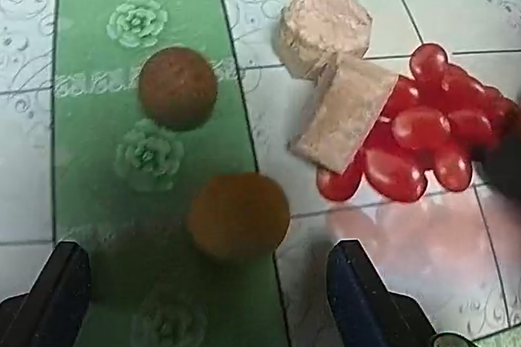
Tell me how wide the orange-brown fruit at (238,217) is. About 25 millimeters
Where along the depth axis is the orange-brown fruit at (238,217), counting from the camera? About 114 millimeters
